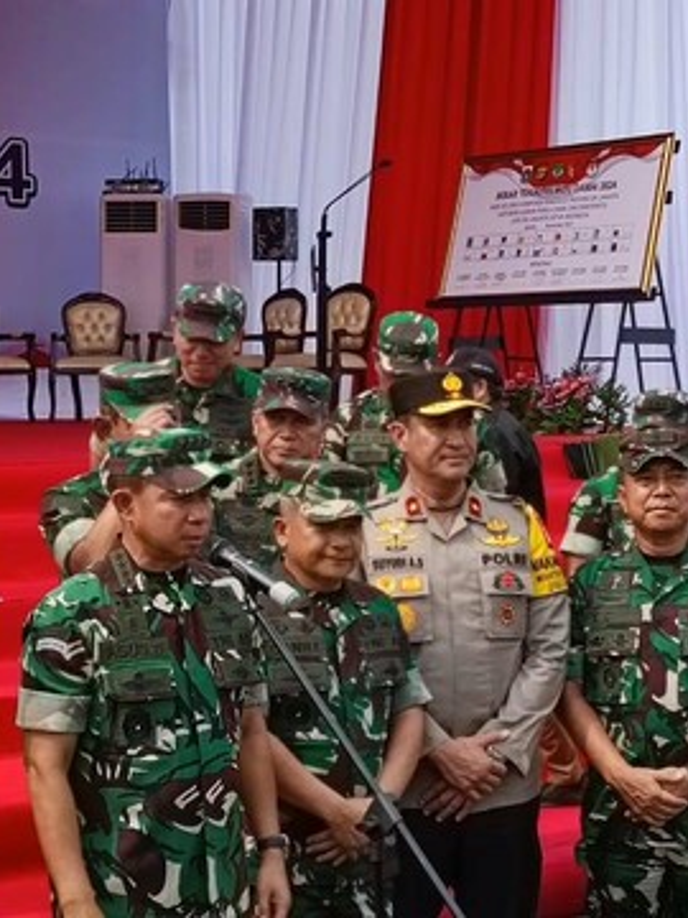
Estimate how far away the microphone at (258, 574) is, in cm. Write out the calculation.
Edge pixels: (210, 545), (299, 606)
Real size across the line of sight ≈ 18.7 cm
Size in pixels = √((299 − 210)² + (606 − 545)²) = 108 px
Focal length ≈ 2030 px
Distance = focal length × real size / size in pixels = 2030 × 18.7 / 108 = 351.5 cm
